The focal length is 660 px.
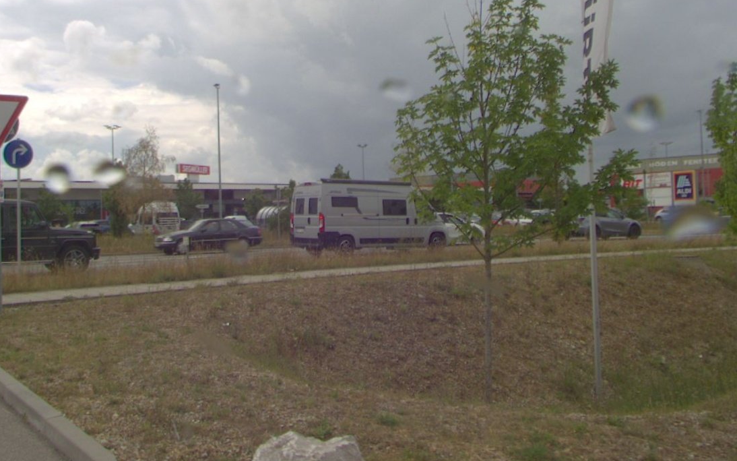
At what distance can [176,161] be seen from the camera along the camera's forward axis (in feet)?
117

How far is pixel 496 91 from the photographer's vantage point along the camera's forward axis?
8.33m

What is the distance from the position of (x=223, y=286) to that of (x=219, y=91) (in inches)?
1391

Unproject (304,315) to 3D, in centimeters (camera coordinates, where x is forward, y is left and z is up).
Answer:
(1014, 99, -125)

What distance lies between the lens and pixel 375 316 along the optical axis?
11.1 meters

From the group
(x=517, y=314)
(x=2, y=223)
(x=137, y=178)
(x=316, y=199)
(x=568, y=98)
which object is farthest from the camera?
(x=137, y=178)

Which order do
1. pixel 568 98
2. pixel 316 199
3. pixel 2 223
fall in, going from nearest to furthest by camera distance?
pixel 568 98 → pixel 2 223 → pixel 316 199

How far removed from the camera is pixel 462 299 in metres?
12.4

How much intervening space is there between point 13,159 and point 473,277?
9.87m

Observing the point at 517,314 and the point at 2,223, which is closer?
the point at 517,314

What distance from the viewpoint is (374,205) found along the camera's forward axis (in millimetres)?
22761

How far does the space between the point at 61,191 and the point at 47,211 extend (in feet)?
10.0

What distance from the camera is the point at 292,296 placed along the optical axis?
11.0 meters

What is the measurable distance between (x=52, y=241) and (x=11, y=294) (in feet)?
16.2

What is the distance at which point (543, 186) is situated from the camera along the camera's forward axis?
8.42m

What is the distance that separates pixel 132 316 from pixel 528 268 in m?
8.80

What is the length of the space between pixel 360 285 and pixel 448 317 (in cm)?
163

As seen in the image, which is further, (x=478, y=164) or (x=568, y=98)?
(x=568, y=98)

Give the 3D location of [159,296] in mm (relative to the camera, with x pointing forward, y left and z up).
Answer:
(10137, 3267, -1005)

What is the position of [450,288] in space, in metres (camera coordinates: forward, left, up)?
(12.88, -1.52, -1.05)

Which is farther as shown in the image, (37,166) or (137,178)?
(137,178)

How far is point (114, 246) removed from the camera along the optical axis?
28053mm

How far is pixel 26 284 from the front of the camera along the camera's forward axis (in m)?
12.1
